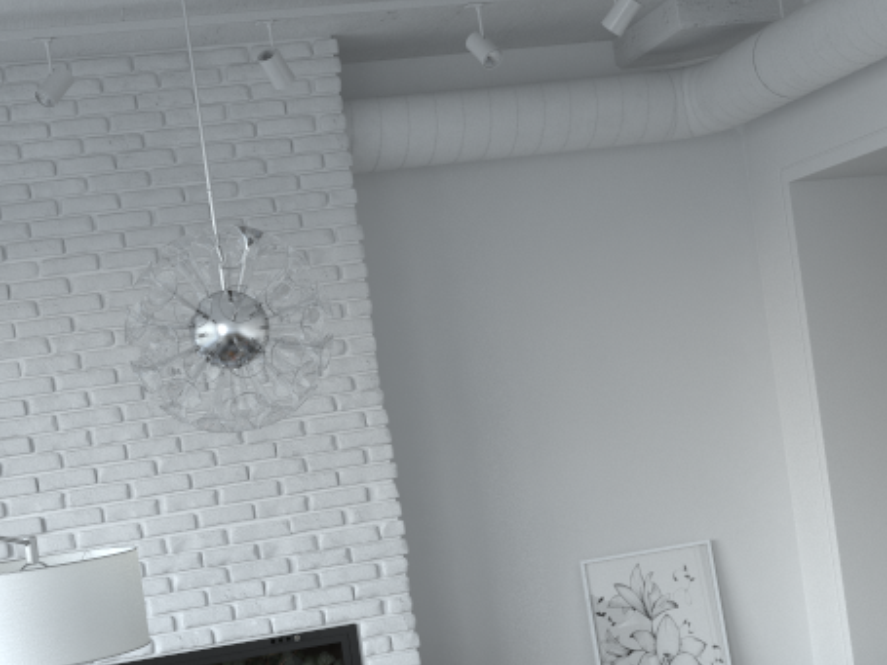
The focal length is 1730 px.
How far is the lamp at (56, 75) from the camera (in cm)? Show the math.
Edge pixels: (49, 40), (39, 104)
True span ≈ 22.7 cm
Apparent span = √((49 − 39)² + (104 − 40)²) = 65 px
Distance from the camera = focal length × true span / apparent span = 1730 × 22.7 / 65 = 604.2 cm
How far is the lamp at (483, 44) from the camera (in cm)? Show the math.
Edge pixels: (472, 6), (496, 66)
True span ≈ 24.1 cm
Apparent span = √((496 − 472)² + (66 − 6)²) = 65 px
Distance from the camera = focal length × true span / apparent span = 1730 × 24.1 / 65 = 641.4 cm
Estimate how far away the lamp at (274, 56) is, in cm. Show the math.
Edge pixels: (265, 24), (292, 87)
True span ≈ 24.8 cm
Apparent span = √((292 − 265)² + (87 − 24)²) = 69 px
Distance from the camera = focal length × true span / apparent span = 1730 × 24.8 / 69 = 621.8 cm
